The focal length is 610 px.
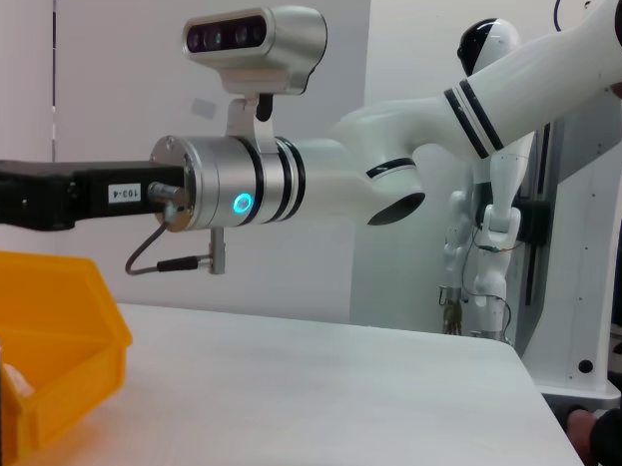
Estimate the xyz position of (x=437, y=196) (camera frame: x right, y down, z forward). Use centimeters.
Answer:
(52.3, -15.3, 252.2)

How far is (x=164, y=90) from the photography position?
0.795 metres

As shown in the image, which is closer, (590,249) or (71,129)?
(71,129)

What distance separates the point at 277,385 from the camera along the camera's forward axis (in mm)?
553

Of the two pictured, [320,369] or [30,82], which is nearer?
[320,369]

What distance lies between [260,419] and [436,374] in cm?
20.6

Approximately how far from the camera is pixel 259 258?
31.42 inches

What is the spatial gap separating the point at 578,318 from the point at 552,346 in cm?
11.7

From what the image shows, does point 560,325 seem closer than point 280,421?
No

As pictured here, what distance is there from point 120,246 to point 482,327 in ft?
4.287

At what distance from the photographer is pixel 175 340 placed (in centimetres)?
66.4

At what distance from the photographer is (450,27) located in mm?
2451

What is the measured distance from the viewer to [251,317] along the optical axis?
769 mm

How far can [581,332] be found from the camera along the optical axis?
6.294 feet

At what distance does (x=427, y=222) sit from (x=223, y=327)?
1918 millimetres

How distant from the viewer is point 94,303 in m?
0.463

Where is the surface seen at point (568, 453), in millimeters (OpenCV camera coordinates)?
(192, 165, 461)

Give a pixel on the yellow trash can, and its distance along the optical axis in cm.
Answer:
[49,343], 46.8 cm
